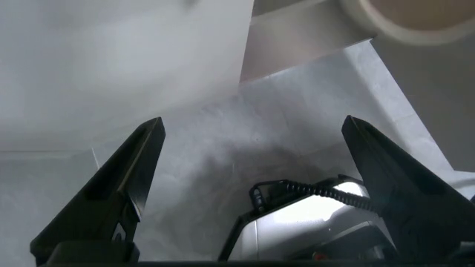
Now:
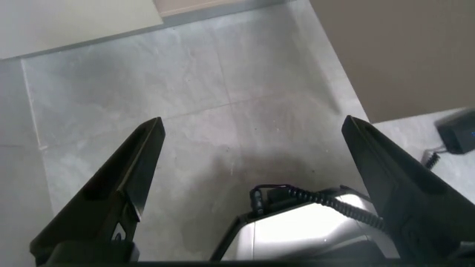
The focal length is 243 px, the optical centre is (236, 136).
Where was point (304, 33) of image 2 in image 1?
[364, 74]
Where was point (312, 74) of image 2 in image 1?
[377, 114]
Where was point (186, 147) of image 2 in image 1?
hidden
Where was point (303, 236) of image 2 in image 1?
out of view
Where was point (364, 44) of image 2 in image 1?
[453, 100]
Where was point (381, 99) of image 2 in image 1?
[471, 148]
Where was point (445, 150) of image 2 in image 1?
out of view
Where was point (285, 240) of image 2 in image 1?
out of view
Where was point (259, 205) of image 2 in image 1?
on the gripper
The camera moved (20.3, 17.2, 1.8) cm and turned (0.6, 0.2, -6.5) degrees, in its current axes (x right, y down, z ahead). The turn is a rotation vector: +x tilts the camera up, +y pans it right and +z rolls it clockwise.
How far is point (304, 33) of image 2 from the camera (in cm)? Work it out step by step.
Match in image 1: (364, 74)
Lens distortion: small
Without the rotation = (364, 74) rotated by (-0.6, -0.2, 6.5) degrees = (369, 92)
Parallax in x = 369 − 304 = 65 px
Pixels from centre = 369 − 236 = 133 px
Depth = (focal length × move right − pixels from centre × move ahead) / parallax = (243 × 20.3 − 133 × 1.8) / 65 = (4932.9 − 239.4) / 65 = 4693.5 / 65 = 72.2 cm
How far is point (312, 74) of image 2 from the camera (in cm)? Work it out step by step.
Match in image 1: (377, 114)
Lens distortion: small
Without the rotation = (377, 114) rotated by (-0.6, -0.2, 6.5) degrees = (377, 133)
Parallax in x = 377 − 312 = 65 px
Pixels from centre = 377 − 236 = 141 px
Depth = (focal length × move right − pixels from centre × move ahead) / parallax = (243 × 20.3 − 141 × 1.8) / 65 = (4932.9 − 253.8) / 65 = 4679.1 / 65 = 72.0 cm
